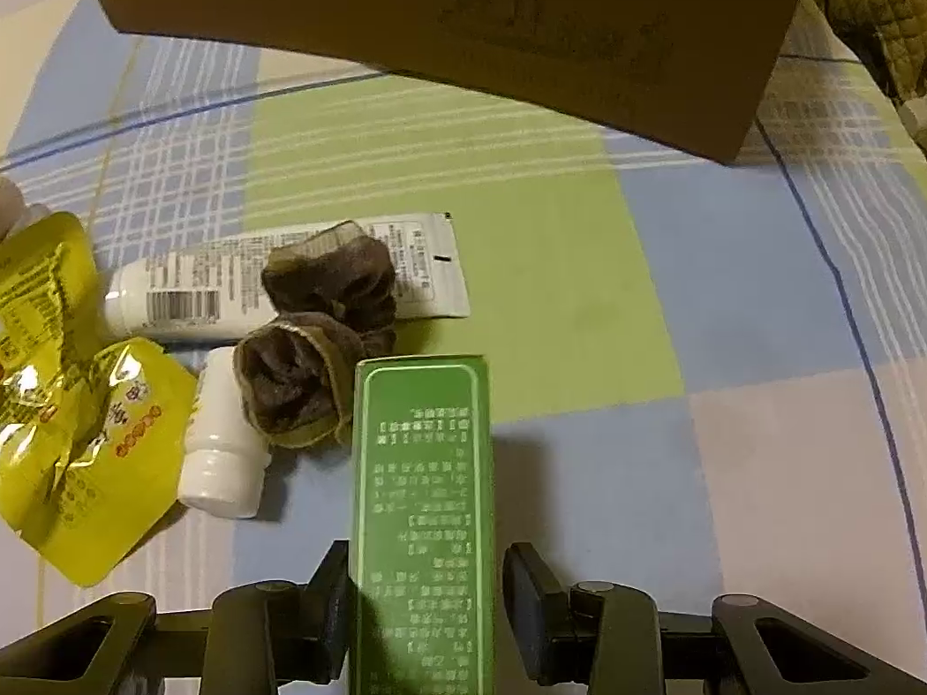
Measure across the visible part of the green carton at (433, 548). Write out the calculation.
Real span: about 2.6 cm
Endpoints: (352, 547), (493, 549)
Span in the image = sqrt((493 - 352)^2 + (549 - 547)^2) = 141 px
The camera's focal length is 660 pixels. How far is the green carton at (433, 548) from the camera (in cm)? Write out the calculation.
Distance from the camera = focal length * real span / span in the image = 660 * 2.6 / 141 = 12.2 cm
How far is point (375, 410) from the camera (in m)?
0.134
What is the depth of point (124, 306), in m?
0.208
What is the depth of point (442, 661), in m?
0.114
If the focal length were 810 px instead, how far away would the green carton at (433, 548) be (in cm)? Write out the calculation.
Distance from the camera = focal length * real span / span in the image = 810 * 2.6 / 141 = 14.9 cm
